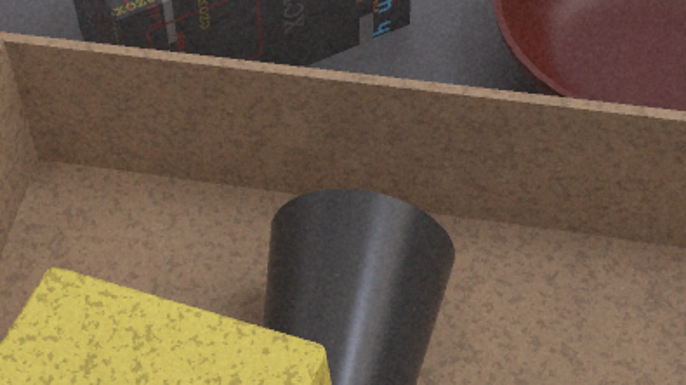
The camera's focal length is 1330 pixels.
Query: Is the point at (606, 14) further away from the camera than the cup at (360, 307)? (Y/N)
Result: Y
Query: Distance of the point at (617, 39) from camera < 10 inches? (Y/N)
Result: N
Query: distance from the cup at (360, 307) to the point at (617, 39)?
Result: About 8.3 inches
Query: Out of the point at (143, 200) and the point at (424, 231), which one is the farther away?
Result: The point at (143, 200)
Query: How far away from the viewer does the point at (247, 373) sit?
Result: About 15.1 inches
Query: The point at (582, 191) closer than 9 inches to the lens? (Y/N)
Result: N
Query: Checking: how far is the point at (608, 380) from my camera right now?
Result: About 19.0 inches
